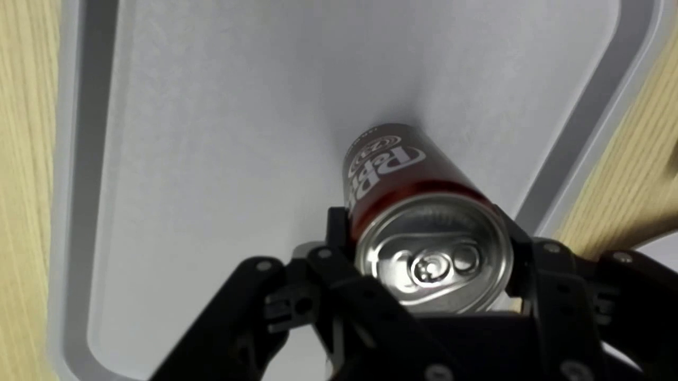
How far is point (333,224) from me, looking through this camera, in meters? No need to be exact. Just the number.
0.15

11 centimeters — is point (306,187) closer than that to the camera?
no

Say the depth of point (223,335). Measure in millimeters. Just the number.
88

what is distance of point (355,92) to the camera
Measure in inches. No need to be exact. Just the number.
9

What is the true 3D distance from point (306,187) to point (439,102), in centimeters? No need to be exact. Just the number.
10

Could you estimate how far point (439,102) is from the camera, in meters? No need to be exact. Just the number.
0.23

